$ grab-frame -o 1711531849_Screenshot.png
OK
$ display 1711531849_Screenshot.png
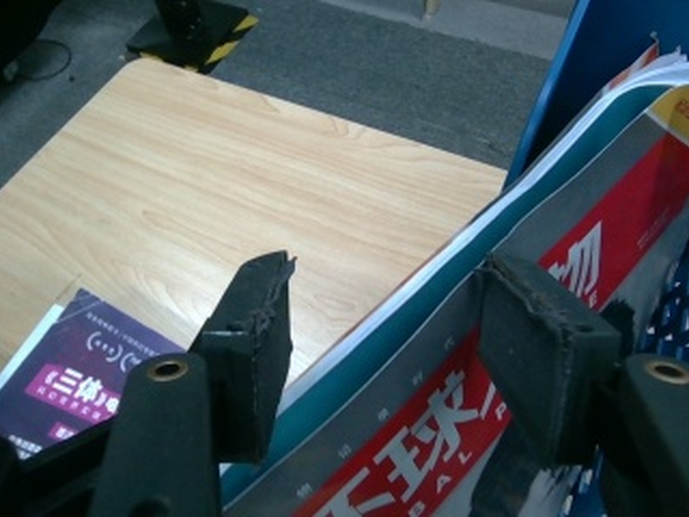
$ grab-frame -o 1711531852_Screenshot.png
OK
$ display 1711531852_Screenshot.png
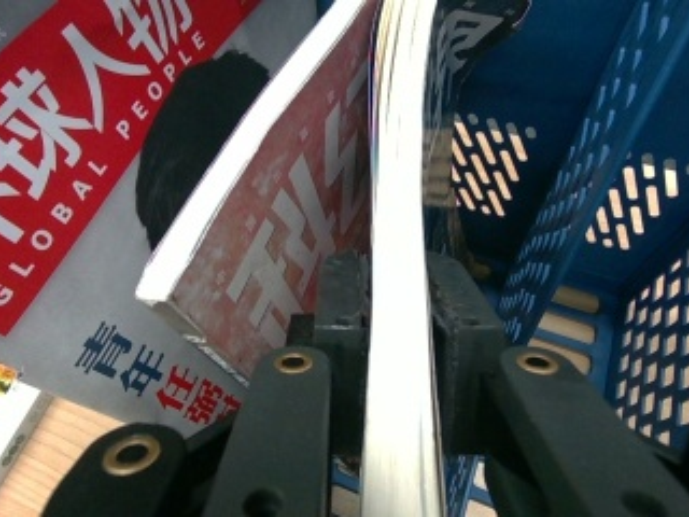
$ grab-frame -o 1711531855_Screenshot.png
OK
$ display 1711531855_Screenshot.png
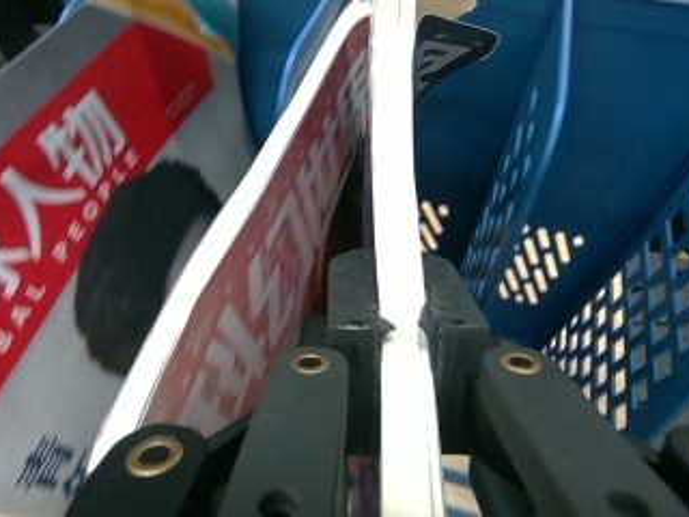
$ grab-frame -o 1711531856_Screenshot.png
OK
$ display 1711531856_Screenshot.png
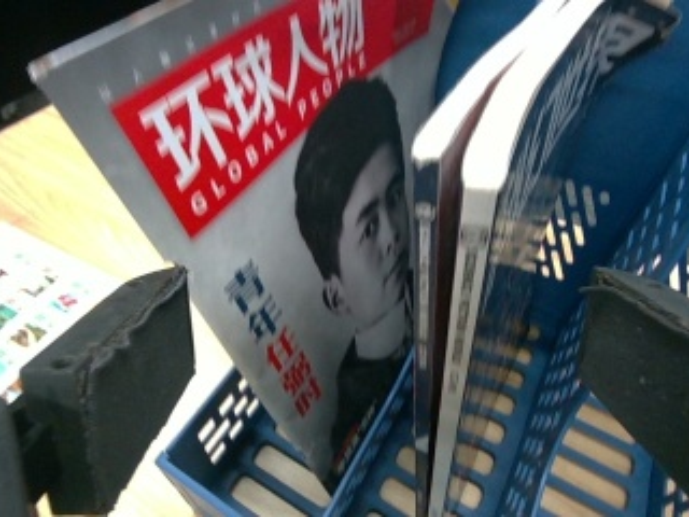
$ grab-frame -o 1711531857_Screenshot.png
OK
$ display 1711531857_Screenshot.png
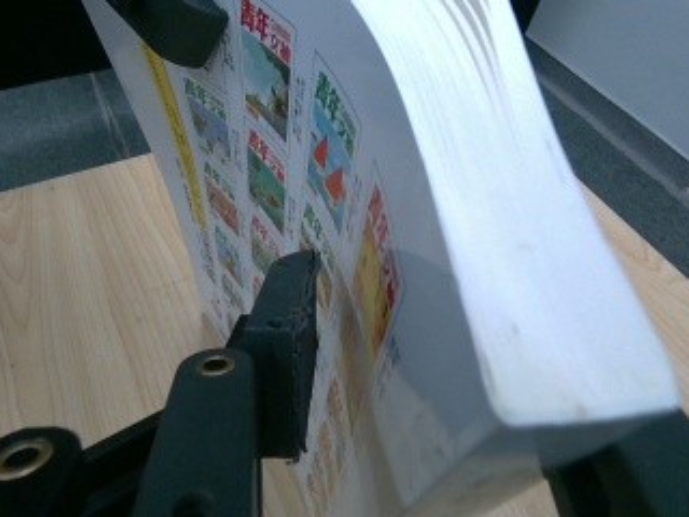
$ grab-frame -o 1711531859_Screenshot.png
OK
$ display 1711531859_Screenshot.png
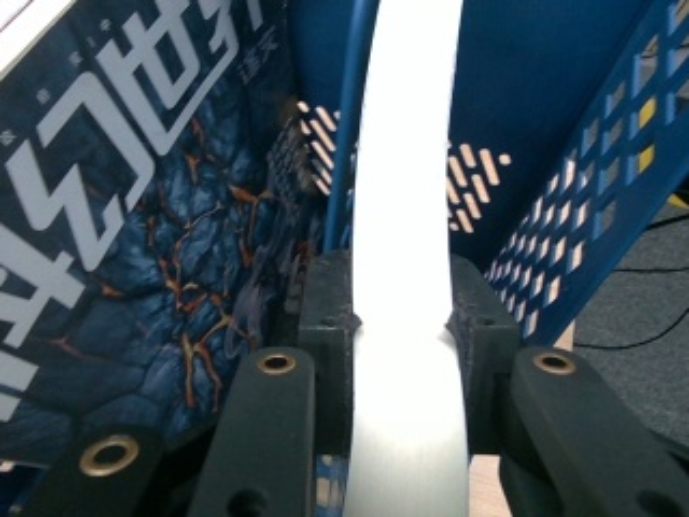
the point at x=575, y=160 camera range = 195 millimetres
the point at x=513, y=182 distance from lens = 261 millimetres
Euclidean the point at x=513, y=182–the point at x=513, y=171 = 9 millimetres
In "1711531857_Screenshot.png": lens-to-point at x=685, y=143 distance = 1304 millimetres
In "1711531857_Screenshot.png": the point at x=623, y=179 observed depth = 1343 millimetres
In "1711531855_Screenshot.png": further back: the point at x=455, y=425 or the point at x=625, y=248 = The point at x=625, y=248
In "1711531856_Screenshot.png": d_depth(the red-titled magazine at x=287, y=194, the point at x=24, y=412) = 136 millimetres
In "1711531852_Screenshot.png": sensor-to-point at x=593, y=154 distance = 174 millimetres
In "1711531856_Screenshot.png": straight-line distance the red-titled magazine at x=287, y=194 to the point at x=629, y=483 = 293 millimetres
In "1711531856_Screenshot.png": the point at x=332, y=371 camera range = 247 millimetres
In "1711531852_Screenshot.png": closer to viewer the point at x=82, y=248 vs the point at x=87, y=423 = The point at x=82, y=248
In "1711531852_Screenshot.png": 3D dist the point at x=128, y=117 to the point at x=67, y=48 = 27 millimetres
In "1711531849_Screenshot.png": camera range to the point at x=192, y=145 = 489 millimetres
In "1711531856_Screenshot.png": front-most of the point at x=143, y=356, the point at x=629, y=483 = The point at x=143, y=356
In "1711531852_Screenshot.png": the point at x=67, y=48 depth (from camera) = 139 millimetres
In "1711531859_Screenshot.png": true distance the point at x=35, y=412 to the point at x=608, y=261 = 163 millimetres
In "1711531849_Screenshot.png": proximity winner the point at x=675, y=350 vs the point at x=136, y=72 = The point at x=675, y=350
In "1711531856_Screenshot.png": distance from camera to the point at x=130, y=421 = 70 millimetres
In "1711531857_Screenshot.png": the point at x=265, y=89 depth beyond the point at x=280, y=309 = 38 millimetres
